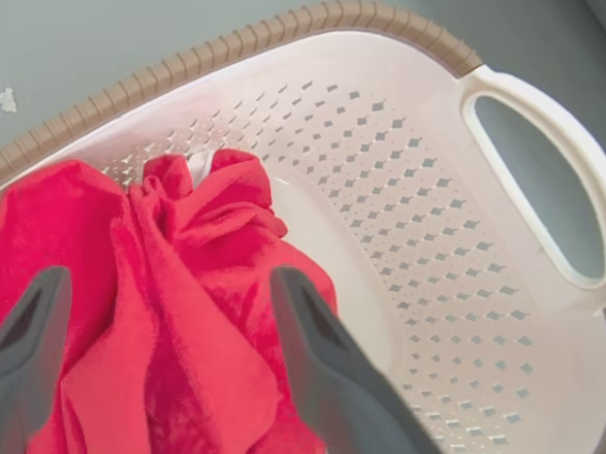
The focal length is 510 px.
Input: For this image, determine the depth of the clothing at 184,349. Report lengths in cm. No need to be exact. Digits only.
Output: 18
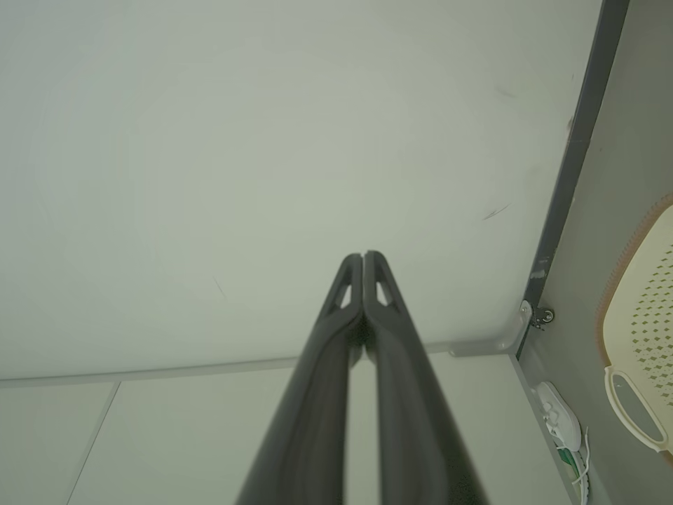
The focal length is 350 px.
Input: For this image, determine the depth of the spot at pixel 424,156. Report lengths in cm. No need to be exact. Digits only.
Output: 66
